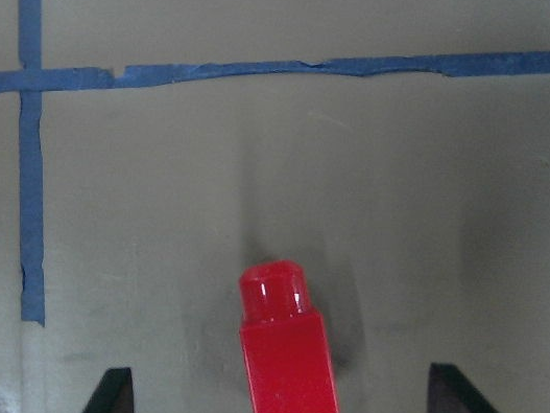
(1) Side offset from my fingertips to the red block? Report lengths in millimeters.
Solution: right 3 mm
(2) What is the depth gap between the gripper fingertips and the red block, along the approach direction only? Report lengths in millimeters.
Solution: 19 mm
